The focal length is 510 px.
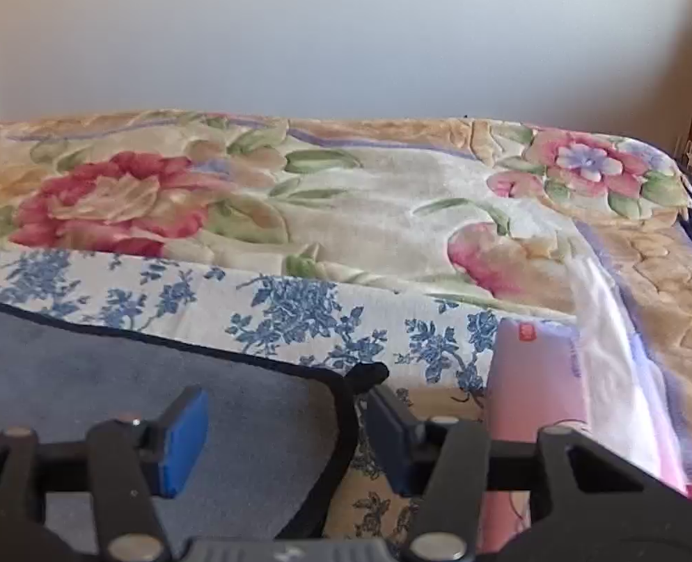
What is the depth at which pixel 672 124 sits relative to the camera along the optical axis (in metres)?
1.33

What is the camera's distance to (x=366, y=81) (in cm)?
141.3

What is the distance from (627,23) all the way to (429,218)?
1.21 metres

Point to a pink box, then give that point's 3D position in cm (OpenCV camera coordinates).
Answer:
(537, 398), at (8.7, 5.2, 21.7)

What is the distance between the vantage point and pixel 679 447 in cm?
28.3

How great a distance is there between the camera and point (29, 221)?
50.1 centimetres

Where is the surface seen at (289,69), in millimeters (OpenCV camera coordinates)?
(-156, -620, 1416)

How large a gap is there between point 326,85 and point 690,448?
1.37m

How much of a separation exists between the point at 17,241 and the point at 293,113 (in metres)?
1.14

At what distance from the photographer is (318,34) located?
1.35 meters

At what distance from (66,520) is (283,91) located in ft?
4.74

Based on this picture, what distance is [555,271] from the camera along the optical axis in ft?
1.49

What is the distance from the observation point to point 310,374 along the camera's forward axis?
0.972 feet

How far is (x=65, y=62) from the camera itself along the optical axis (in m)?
1.44

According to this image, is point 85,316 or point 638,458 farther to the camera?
point 85,316

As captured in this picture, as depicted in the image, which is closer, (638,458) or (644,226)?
(638,458)

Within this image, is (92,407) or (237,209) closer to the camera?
(92,407)

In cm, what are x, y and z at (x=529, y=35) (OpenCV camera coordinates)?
(53.4, -68.4, 127.8)
